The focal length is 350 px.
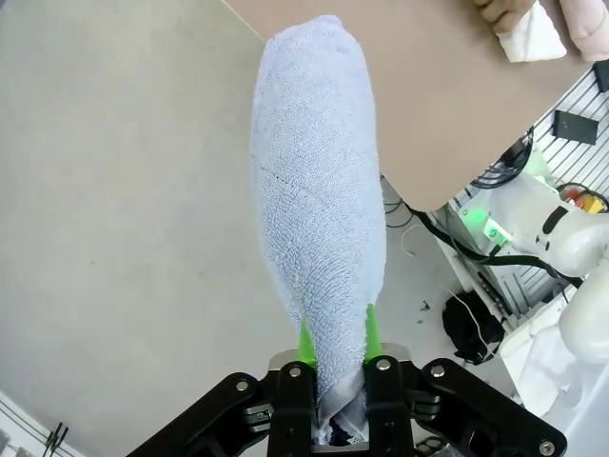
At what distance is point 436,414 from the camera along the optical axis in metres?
0.10

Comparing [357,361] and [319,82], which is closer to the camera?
[357,361]

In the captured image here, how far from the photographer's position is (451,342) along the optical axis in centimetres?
177.2

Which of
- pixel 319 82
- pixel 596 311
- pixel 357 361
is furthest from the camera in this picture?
pixel 596 311

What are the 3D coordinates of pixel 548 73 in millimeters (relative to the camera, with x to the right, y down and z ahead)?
(388, -252, 405)

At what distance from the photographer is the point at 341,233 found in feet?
0.44

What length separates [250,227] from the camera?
141.2 centimetres

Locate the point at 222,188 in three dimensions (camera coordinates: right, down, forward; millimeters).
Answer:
(-324, -176, 1341)

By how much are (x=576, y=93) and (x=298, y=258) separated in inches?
31.83

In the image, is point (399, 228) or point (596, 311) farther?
point (399, 228)

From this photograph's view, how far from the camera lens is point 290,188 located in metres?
0.14

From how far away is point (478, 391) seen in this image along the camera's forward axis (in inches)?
3.48

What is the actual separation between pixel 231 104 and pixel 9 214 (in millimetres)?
1327

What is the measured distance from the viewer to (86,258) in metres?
1.44

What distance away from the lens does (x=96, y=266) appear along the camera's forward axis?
1.45m

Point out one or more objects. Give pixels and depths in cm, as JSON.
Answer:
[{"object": "periwinkle blue cone", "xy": [318, 172], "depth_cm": 13.8}]

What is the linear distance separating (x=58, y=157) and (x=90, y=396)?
5.338ft

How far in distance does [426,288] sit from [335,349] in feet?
5.38
